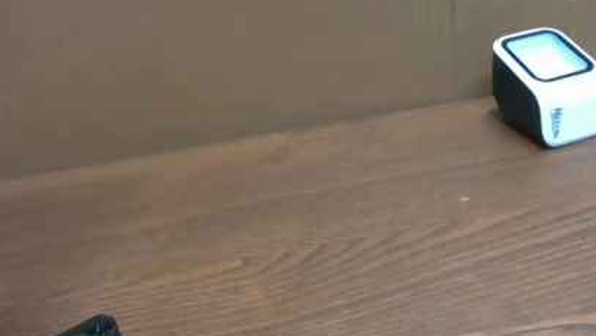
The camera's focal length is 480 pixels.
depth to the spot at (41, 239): 517 mm
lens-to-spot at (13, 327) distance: 401 mm
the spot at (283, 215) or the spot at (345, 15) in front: the spot at (283, 215)
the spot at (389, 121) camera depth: 594 mm
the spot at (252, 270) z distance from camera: 396 mm
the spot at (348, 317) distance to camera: 326 mm
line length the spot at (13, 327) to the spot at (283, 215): 227 mm
